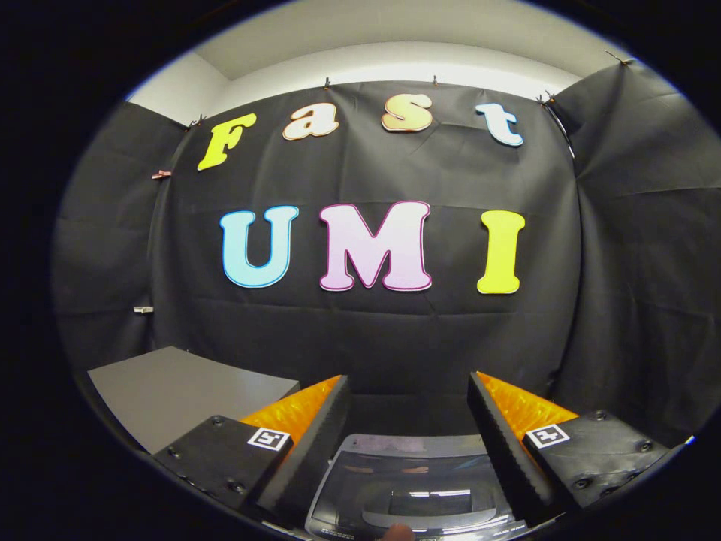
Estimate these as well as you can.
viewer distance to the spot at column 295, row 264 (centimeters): 80.0
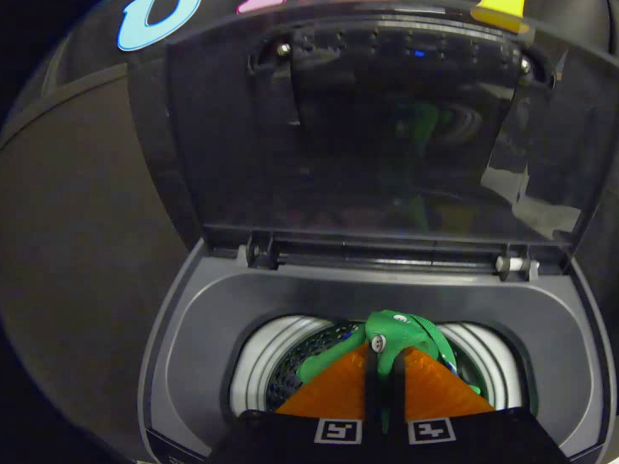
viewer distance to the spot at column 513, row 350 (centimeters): 20.9
